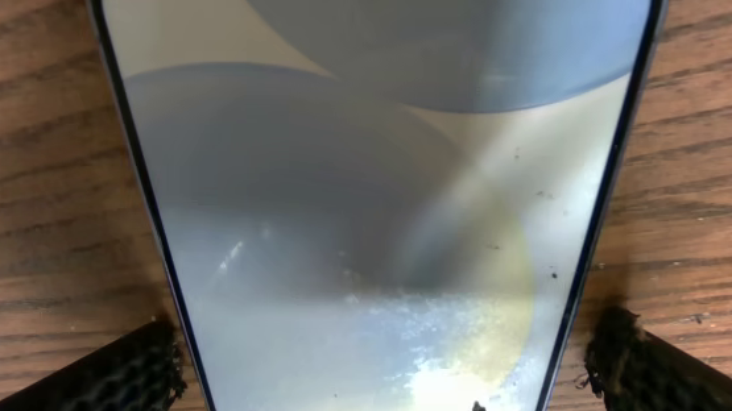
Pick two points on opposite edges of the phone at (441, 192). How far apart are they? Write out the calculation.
Actual size ≈ 8.4 cm
Endpoints: (145, 192), (610, 192)
Apparent size = 610 - 145 = 465 px
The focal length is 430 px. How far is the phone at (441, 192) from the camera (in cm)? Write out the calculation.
Depth = focal length × actual size / apparent size = 430 × 8.4 / 465 = 7.8 cm
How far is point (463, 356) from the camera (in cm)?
9.8
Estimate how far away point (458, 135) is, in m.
0.072
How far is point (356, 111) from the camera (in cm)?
7.1
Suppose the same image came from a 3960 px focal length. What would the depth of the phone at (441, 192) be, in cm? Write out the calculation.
Depth = focal length × actual size / apparent size = 3960 × 8.4 / 465 = 71.5 cm
